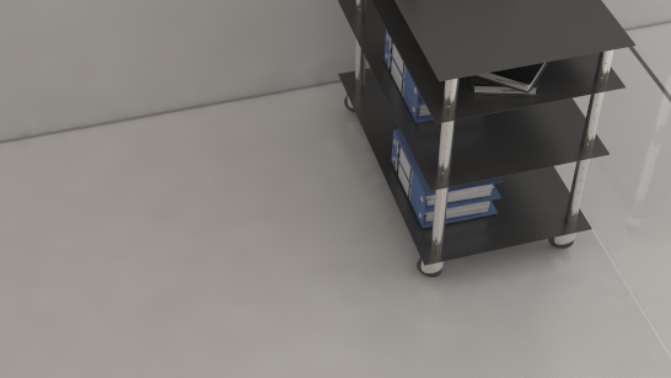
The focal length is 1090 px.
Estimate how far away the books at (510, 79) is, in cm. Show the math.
Endpoints: (473, 83), (544, 69)
Physical size ≈ 20.3 cm
Size in the image = √((544 - 473)² + (83 - 69)²) = 72 px
Distance = focal length × physical size / size in the image = 1090 × 20.3 / 72 = 307.3 cm
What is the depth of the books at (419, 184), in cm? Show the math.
Endpoints: (391, 146), (499, 197)
Physical size ≈ 38.6 cm
Size in the image = √((499 - 391)² + (197 - 146)²) = 119 px
Distance = focal length × physical size / size in the image = 1090 × 38.6 / 119 = 353.6 cm
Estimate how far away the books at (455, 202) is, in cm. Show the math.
Endpoints: (392, 156), (499, 199)
Physical size ≈ 37.8 cm
Size in the image = √((499 - 392)² + (199 - 156)²) = 115 px
Distance = focal length × physical size / size in the image = 1090 × 37.8 / 115 = 358.3 cm
